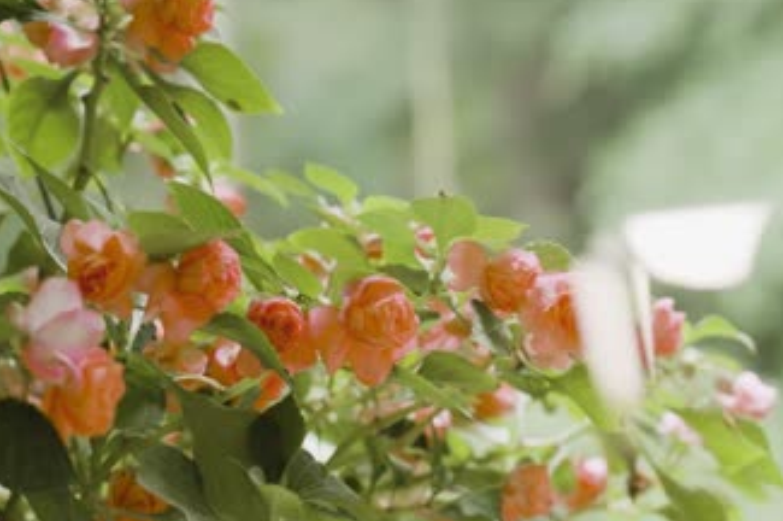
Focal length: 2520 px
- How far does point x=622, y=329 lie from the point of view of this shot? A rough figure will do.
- approx. 36 inches
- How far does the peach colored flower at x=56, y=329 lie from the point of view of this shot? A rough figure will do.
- approx. 30 inches
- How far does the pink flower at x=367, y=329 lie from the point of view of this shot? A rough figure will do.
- approx. 33 inches
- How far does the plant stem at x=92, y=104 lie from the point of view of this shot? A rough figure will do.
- approx. 37 inches
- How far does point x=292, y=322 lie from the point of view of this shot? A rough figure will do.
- approx. 33 inches
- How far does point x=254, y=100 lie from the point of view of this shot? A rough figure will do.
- approx. 37 inches
